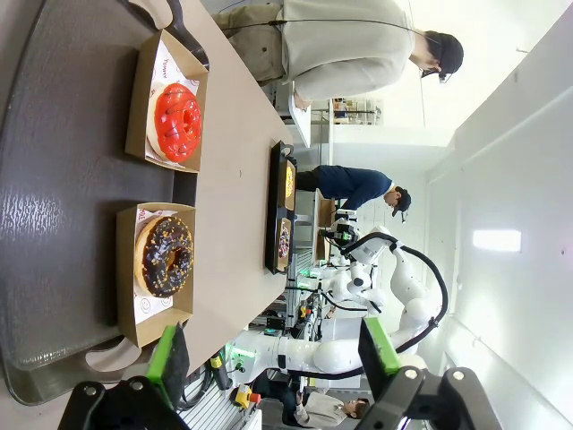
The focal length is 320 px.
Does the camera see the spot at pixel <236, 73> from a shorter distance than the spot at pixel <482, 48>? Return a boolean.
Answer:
True
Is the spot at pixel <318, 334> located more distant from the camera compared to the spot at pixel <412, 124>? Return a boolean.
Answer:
False
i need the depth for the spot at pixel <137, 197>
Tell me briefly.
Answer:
Roughly 0.34 meters from the viewpoint.
